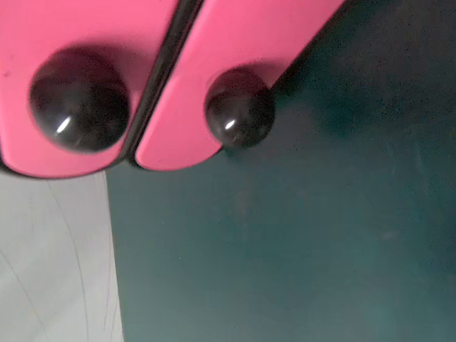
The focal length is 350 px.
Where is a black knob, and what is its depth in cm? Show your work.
Pixel: (80, 106)
Edges: (64, 148), (96, 56)
Apparent size = sqrt((96 - 64)^2 + (148 - 56)^2) = 97 px
Physical size: about 2.9 cm
Distance = focal length * physical size / apparent size = 350 * 2.9 / 97 = 10.5 cm
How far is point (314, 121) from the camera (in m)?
0.163
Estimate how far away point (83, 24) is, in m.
0.102
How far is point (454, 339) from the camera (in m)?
0.121
